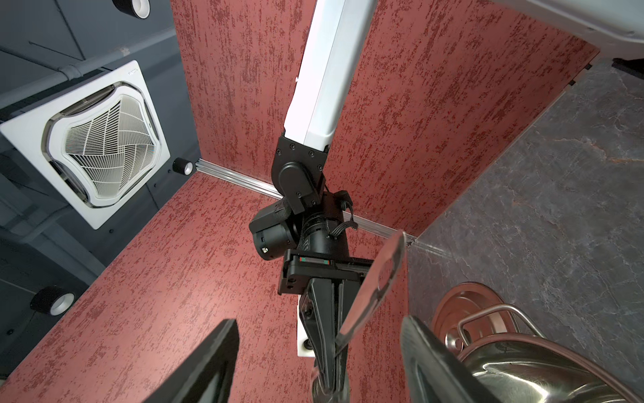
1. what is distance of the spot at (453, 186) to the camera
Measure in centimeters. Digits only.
75.9
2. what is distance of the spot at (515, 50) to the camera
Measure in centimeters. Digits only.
49.3
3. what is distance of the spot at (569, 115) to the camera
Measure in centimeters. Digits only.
43.3
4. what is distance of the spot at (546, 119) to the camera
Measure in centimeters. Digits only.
47.9
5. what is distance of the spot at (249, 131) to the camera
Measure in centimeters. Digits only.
81.0
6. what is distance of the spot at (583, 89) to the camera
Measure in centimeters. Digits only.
42.1
